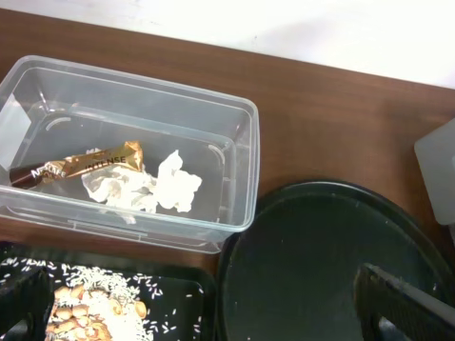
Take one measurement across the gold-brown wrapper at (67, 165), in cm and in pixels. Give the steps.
Real size ≈ 16.4 cm
Endpoints: (10, 174), (142, 155)
Size in pixels = √((142 - 10)² + (174 - 155)²) = 133 px
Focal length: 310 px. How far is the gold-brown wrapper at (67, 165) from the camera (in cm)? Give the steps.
Depth = focal length · real size / size in pixels = 310 · 16.4 / 133 = 38.2 cm
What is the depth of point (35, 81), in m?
0.42
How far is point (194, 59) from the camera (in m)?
0.59
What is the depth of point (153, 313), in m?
0.37
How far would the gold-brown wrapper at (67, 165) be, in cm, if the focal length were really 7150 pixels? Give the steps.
Depth = focal length · real size / size in pixels = 7150 · 16.4 / 133 = 881.7 cm
